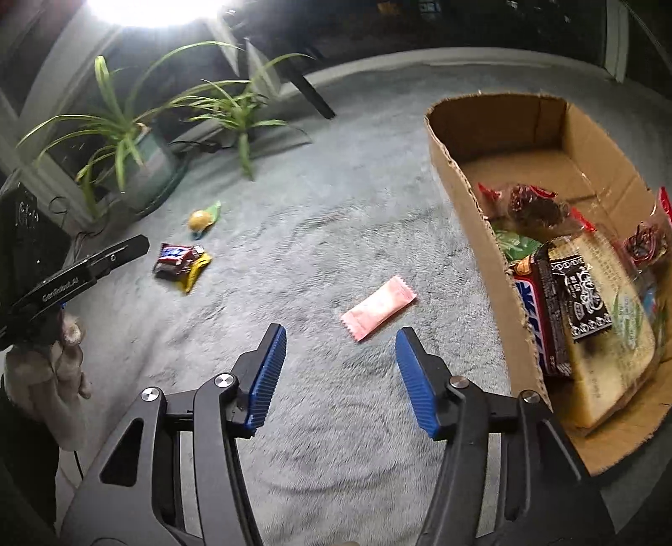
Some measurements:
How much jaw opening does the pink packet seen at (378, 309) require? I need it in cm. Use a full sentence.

The width across the pink packet seen at (378, 309) works out to 2.0 centimetres.

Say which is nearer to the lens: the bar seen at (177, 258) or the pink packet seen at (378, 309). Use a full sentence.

Of the bar seen at (177, 258) and the pink packet seen at (378, 309), the lower depth value goes to the pink packet.

